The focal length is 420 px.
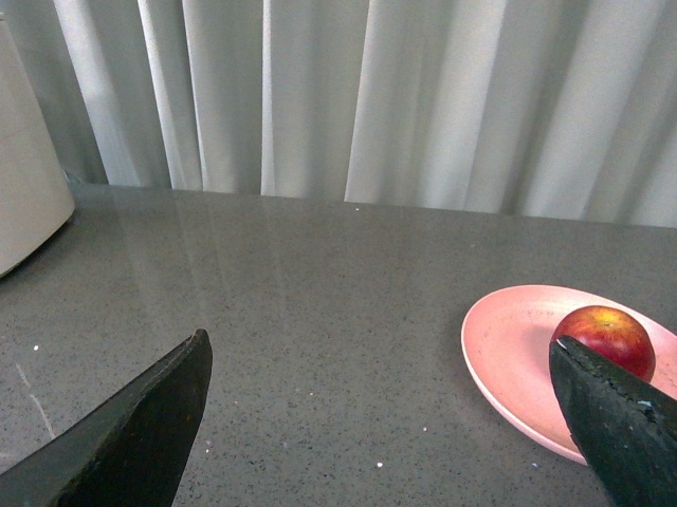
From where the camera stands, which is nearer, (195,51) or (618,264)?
(618,264)

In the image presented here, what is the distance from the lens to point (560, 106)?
2.013ft

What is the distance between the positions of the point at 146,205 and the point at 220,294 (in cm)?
32.4

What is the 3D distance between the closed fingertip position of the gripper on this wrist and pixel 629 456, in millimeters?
53

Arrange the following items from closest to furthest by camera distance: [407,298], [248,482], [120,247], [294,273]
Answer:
[248,482], [407,298], [294,273], [120,247]

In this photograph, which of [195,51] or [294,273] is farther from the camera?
[195,51]

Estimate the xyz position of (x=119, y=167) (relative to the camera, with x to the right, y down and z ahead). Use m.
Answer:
(-0.411, -0.174, 0.789)

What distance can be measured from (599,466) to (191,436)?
8.4 cm

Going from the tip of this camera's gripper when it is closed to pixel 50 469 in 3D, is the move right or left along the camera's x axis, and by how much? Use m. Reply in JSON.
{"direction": "left", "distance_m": 0.050}

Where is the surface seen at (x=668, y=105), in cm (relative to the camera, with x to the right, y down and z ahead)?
(47.0, -22.0, 59.5)

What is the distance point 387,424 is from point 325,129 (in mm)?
499

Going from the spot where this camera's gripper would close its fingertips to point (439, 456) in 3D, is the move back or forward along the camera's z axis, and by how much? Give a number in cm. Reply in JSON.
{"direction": "forward", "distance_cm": 23.3}

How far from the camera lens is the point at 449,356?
427 mm

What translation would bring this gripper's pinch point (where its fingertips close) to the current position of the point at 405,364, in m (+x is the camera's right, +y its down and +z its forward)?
(0.058, 0.083, 0.315)

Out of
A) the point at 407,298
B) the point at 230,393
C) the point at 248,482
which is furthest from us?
the point at 407,298

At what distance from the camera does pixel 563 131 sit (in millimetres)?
625

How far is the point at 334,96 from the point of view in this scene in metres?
0.67

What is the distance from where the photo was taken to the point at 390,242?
24.79 inches

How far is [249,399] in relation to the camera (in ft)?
1.25

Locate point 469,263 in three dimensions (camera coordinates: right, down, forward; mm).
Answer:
(180, 5, 578)

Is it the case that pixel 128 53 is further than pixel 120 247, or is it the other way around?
pixel 128 53

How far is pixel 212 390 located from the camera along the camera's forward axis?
0.39m

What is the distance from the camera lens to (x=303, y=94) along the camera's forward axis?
0.66 metres

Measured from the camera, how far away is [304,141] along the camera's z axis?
0.70 metres

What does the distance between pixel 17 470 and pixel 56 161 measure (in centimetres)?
70.4

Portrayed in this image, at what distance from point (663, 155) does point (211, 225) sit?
70.7cm

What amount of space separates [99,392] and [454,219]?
552mm
